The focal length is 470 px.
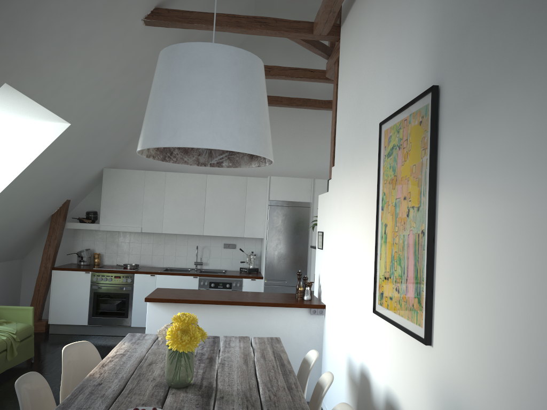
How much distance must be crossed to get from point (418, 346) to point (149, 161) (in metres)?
5.96

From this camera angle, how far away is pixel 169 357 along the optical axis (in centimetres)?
238

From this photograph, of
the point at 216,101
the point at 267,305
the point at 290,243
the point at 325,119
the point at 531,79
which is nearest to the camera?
the point at 531,79

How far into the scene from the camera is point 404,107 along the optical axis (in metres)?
2.53

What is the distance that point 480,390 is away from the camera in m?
1.69

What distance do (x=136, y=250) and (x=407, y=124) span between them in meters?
5.74

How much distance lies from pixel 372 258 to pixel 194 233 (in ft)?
14.1

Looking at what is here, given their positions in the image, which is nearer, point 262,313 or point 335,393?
point 335,393

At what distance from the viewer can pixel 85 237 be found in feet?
23.9

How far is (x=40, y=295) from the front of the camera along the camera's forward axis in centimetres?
661

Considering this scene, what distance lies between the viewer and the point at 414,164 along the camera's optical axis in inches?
92.8

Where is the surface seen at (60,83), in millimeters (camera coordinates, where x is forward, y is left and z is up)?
(4133, 1862, 1065)

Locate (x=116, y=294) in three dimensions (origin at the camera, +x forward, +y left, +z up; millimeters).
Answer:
(6575, 2184, -1242)

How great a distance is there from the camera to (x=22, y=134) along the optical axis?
4.89m

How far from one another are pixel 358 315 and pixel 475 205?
1.72 m

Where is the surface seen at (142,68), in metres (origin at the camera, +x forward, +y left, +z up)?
(5.30, 1.46, 1.53)

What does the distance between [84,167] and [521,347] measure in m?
5.87

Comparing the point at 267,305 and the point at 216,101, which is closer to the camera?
the point at 216,101

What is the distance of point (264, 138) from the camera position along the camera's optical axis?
2.29 m

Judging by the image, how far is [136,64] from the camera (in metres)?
5.10

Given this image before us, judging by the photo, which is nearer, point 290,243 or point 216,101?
point 216,101

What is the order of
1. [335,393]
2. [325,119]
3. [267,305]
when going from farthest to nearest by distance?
[325,119] → [267,305] → [335,393]

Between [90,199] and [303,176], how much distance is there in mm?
3349
